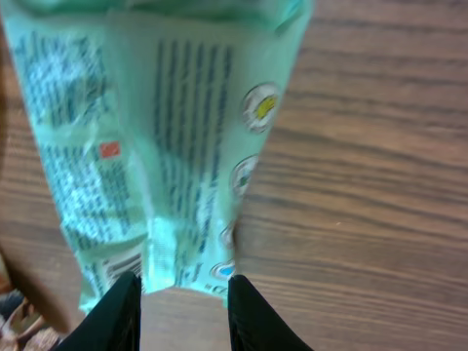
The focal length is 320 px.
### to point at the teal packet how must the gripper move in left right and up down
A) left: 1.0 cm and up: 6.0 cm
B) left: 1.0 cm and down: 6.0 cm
A

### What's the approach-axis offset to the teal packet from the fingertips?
0.8 cm

